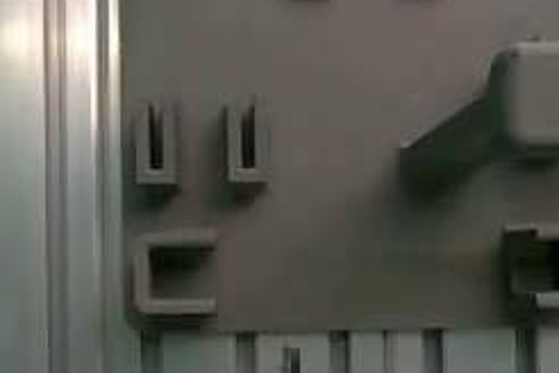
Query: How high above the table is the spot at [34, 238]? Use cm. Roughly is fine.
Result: around 0 cm
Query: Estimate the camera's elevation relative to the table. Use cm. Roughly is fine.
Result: around 38 cm
